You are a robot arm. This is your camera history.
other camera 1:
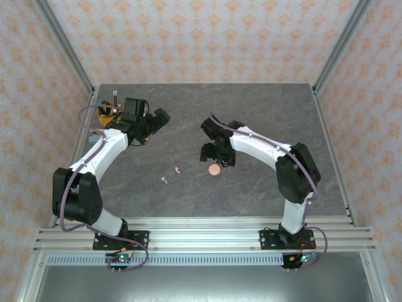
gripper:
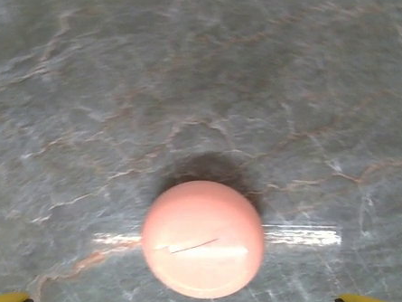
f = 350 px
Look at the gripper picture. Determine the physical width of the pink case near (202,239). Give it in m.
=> around 0.048 m
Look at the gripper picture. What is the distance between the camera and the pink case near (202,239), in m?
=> around 0.133 m
